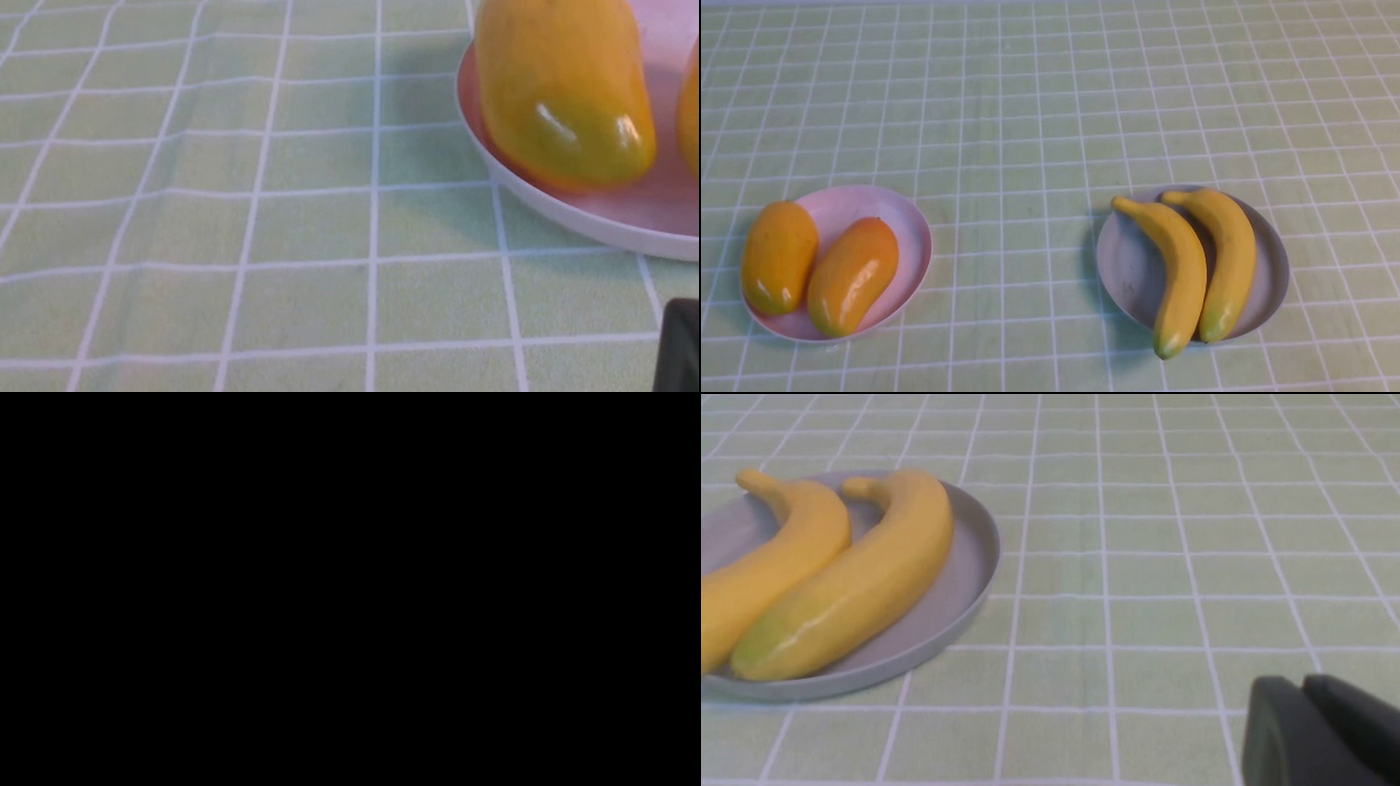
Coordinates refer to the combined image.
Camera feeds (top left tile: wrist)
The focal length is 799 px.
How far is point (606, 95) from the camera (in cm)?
27.5
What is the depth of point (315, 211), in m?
0.313
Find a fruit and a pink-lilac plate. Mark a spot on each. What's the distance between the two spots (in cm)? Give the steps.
Fruit: pixel (562, 75), depth ≈ 28.3 cm
Pink-lilac plate: pixel (621, 234), depth ≈ 27.4 cm
Offset in the image plane ≈ 5.9 cm
Depth offset = 28.3 − 27.4 = 0.9 cm
Total distance = √(offset in the image plane² + depth offset²) = √(5.9² + 0.9²) = 6.0 cm
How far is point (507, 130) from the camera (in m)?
0.296
